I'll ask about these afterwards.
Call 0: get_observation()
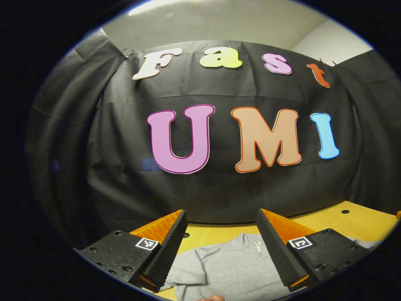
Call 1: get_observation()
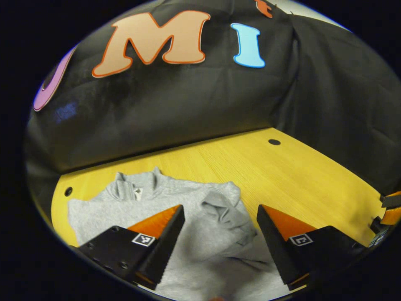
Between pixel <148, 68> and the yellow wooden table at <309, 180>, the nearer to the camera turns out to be the yellow wooden table at <309, 180>.
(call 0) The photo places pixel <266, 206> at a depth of 53.0 centimetres.
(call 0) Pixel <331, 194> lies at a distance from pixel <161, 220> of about 74.9 centimetres.
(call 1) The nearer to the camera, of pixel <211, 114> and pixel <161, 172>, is pixel <161, 172>.
